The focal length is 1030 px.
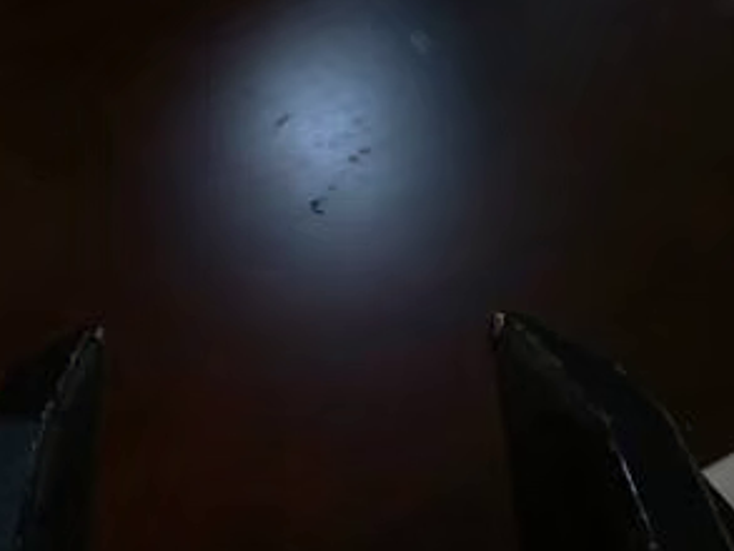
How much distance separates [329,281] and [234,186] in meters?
0.05

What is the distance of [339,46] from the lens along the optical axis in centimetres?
33.0

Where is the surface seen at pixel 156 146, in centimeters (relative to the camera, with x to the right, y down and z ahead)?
(-6.7, -4.1, 31.5)

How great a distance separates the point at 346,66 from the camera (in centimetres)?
32.2

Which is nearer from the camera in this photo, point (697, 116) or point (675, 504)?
point (675, 504)

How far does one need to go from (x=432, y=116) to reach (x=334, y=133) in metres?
0.03

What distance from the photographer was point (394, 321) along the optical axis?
0.25 m

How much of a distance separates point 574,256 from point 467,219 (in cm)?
2.9

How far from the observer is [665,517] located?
8.0 cm

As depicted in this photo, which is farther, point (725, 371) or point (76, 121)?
point (76, 121)

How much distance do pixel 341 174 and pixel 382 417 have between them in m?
0.08

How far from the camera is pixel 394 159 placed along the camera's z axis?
290mm

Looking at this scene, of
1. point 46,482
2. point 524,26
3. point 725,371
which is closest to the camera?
point 46,482

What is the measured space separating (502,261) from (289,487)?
78 millimetres

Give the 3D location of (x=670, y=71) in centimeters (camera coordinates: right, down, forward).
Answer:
(8.3, -5.7, 29.3)

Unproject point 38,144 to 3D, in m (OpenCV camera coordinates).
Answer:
(-0.111, -0.045, 0.328)

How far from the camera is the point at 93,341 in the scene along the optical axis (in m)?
0.10

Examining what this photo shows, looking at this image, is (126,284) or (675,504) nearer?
(675,504)

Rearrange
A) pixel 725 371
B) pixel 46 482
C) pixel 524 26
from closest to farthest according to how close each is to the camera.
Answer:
pixel 46 482 < pixel 725 371 < pixel 524 26

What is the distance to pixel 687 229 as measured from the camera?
0.846ft

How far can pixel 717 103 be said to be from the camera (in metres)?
0.28

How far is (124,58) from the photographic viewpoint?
35.2 cm

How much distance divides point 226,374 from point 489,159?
9.4 cm
